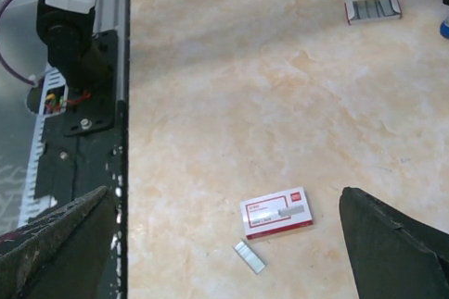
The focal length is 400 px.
Relative to the gripper, is the small box at (276, 212) on the left? Format: JSON
=> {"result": false}
I need the approach-axis distance from the fingertips to the small box at (276, 212). Answer in cm. Format: JSON
=> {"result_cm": 12.9}
